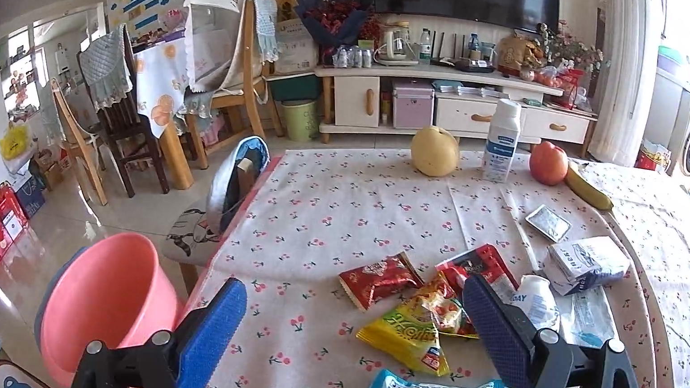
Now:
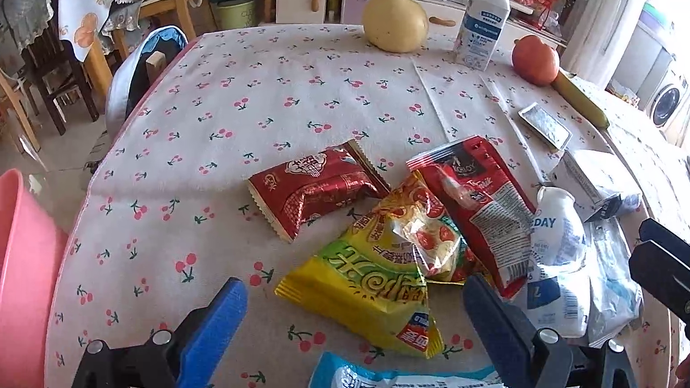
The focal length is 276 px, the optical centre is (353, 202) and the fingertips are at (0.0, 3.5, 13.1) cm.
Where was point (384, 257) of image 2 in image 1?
[416, 319]
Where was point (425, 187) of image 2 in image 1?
[445, 281]
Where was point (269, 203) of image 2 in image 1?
[352, 290]
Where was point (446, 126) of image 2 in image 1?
[467, 237]
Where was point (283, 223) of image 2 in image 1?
[361, 301]
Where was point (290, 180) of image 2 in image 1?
[365, 277]
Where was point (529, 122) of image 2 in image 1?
[533, 224]
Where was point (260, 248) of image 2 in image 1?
[346, 314]
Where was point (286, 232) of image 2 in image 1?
[363, 306]
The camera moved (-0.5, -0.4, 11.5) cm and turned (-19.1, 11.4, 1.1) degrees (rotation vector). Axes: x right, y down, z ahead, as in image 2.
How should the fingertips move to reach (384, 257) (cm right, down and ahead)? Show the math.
Same point in image 1: (416, 319)
Lens distortion: too large to triangulate
Estimated depth ≈ 12.4 cm
Right of the camera = (x − centre x) × depth / focal length = (384 − 353) × 12.4 / 276 = 1.4 cm
Down from the camera = (y − centre y) × depth / focal length = (257 − 202) × 12.4 / 276 = 2.5 cm
From the fingertips = (right, down, depth) − fingertips = (1.4, 2.5, 12.4) − (0.0, 3.5, 13.1) = (1.4, -1.0, -0.7) cm
Between the fingers? maybe
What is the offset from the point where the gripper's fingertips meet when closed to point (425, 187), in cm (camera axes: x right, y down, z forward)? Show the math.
Same point in image 1: (445, 281)
Lens distortion: too large to triangulate
Estimated depth ≈ 15.5 cm
Right of the camera = (x − centre x) × depth / focal length = (425 − 353) × 15.5 / 276 = 4.0 cm
Down from the camera = (y − centre y) × depth / focal length = (187 − 202) × 15.5 / 276 = -0.8 cm
From the fingertips = (right, down, depth) − fingertips = (4.0, -0.8, 15.5) − (0.0, 3.5, 13.1) = (4.0, -4.3, 2.4) cm
Between the fingers? no
